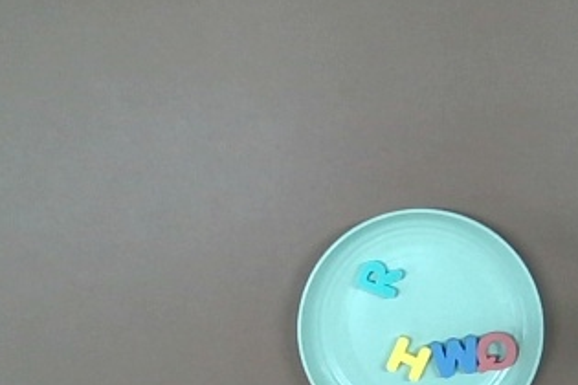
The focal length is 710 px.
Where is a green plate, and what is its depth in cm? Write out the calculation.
Position in the image: (466, 285)
Endpoints: (298, 329), (544, 329)
Size in pixels = 544 - 298 = 246 px
Real size ≈ 20.1 cm
Depth = focal length * real size / size in pixels = 710 * 20.1 / 246 = 58.0 cm
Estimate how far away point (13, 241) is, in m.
0.612
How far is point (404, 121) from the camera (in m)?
0.583
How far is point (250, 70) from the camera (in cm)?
58.4
